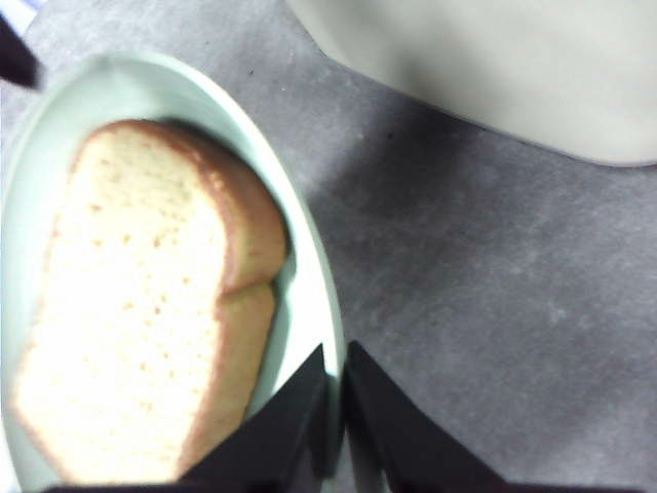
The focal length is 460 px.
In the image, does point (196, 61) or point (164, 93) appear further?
point (196, 61)

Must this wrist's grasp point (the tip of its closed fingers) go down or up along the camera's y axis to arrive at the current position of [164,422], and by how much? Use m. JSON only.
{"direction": "down", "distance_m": 0.026}

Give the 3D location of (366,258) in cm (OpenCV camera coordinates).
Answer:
(1.8, 0.8, 26.7)

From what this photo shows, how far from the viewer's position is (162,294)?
147 millimetres

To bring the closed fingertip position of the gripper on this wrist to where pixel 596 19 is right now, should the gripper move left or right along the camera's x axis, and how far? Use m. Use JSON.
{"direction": "right", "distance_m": 0.076}

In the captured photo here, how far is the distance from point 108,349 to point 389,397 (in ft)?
0.369

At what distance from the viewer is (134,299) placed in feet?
0.503

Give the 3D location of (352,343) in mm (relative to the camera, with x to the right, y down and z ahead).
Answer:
(4, 25, 118)

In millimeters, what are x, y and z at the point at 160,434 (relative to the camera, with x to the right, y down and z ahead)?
(-55, 60, 147)

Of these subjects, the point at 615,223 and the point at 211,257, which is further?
the point at 615,223

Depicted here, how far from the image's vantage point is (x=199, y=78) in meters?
0.132

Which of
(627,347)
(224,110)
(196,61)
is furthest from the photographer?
(196,61)

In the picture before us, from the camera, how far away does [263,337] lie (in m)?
0.143

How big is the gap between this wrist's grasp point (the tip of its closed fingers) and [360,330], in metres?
0.133

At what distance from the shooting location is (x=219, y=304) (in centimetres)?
13.5

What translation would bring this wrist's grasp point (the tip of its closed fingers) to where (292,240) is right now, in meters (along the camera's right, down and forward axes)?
(-0.014, -0.031, 0.016)

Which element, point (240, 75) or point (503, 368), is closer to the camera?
point (503, 368)

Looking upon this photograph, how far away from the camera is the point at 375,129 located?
295 mm

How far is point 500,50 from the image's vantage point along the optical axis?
0.580 ft

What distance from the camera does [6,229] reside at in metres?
0.190

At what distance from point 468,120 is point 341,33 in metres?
0.084

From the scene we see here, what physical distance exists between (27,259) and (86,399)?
70mm

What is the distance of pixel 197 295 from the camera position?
139 mm

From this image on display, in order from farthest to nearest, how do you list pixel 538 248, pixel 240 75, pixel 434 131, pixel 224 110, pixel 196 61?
pixel 196 61, pixel 240 75, pixel 434 131, pixel 538 248, pixel 224 110

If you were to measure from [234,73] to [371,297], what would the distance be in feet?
0.766

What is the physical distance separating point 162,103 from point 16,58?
0.150 ft

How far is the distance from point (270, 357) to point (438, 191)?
0.155 meters
